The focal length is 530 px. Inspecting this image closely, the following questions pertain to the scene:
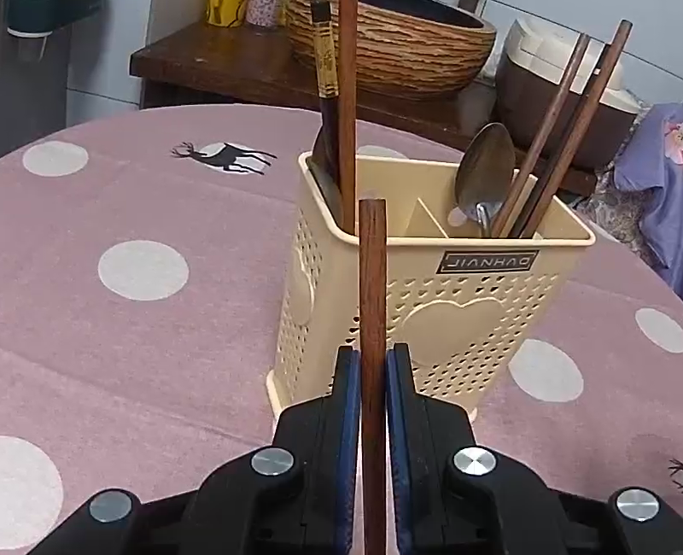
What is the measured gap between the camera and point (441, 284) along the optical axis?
22.6 centimetres

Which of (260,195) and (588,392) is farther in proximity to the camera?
(260,195)

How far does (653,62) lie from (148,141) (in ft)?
3.851

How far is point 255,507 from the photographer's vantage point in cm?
7.3

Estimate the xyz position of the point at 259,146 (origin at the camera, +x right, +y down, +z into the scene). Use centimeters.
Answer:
(-9.4, -14.7, 57.5)

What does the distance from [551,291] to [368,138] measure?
0.452 m

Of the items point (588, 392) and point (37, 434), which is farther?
point (588, 392)

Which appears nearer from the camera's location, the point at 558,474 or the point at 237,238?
the point at 558,474

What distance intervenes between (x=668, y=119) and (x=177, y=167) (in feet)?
2.652

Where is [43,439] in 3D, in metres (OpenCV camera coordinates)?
(-0.167, 0.093, 0.249)

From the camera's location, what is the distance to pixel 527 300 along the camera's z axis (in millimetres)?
258

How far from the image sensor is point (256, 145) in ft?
1.883

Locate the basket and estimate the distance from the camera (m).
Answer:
(441, 304), 0.235 m

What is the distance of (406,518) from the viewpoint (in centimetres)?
7.3

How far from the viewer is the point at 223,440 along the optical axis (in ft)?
0.933

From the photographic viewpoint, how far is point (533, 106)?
28.14 inches

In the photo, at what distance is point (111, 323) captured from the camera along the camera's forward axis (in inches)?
12.95

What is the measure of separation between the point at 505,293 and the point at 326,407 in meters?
0.171
